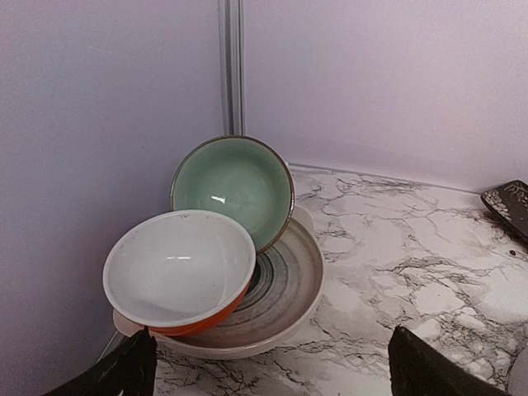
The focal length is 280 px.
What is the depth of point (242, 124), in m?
0.489
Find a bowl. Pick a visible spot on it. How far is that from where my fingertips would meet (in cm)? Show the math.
Where the fingertips would meet: pixel (271, 348), depth ≈ 9.3 cm
Bowl: pixel (233, 176), depth ≈ 27.7 cm
Ahead = object depth - fingertip depth = 27.7 - 9.3 = 18.4 cm
Right of the fingertips ≈ -3.6 cm
Down from the fingertips ≈ -8.0 cm
Total distance = sqrt(ahead^2 + right^2 + down^2) = sqrt(18.4^2 + (-3.6)^2 + (-8.0)^2) = 20.4 cm
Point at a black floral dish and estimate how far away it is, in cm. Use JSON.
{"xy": [506, 201], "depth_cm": 35.6}
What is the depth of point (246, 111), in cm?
48.0
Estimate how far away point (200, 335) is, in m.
0.193
